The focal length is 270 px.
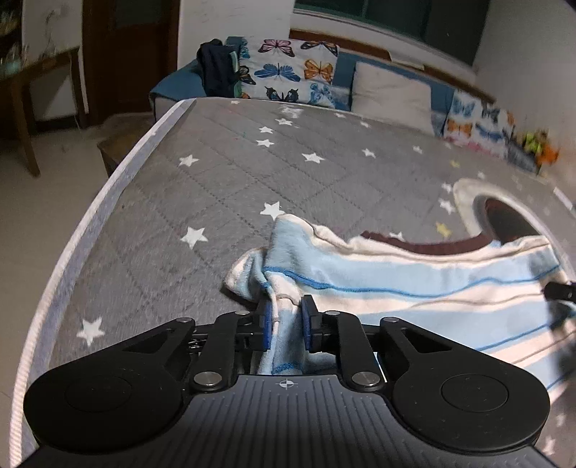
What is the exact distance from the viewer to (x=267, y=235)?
0.23 m

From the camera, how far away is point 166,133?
0.35 meters

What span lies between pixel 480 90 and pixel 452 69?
361 millimetres

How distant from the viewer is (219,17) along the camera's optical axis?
52.92 inches

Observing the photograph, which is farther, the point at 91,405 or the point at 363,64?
the point at 363,64

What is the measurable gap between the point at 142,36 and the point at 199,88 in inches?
50.37

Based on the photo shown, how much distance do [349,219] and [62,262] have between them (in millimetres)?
273

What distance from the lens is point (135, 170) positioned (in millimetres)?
272

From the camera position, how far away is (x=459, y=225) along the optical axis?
291 millimetres

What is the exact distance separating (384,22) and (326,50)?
1.24m

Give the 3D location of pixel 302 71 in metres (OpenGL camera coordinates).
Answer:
(0.096, 0.997, -1.415)

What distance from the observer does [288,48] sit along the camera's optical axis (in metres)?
1.36

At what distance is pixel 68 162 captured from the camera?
1.37 metres

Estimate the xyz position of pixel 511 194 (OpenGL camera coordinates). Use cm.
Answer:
(47.8, 8.9, -41.8)

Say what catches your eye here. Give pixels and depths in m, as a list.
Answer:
- striped shirt [414, 284]: 0.190 m
- table [216, 187]: 0.267 m

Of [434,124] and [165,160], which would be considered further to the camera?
[434,124]

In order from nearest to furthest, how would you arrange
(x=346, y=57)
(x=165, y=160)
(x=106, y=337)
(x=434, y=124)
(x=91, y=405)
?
(x=91, y=405)
(x=106, y=337)
(x=165, y=160)
(x=346, y=57)
(x=434, y=124)

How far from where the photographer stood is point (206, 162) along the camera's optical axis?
0.30 metres
